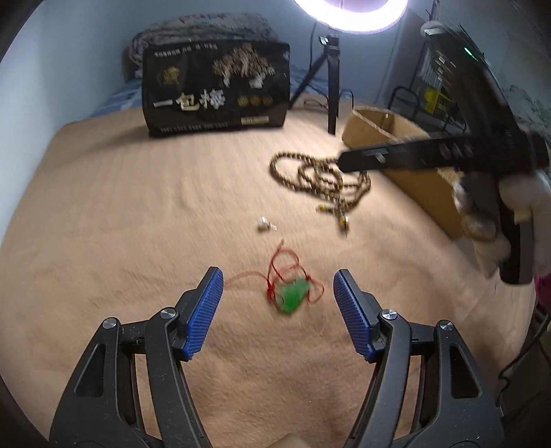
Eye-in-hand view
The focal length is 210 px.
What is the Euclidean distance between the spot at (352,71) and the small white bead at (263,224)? 2.076 m
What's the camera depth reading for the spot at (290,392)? 0.105 m
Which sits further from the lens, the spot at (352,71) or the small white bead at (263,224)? The spot at (352,71)
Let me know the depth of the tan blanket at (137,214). 0.181 m
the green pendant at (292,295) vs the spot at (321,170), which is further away The spot at (321,170)
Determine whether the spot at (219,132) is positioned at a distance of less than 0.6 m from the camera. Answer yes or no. Yes
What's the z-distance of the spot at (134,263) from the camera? 0.147 m
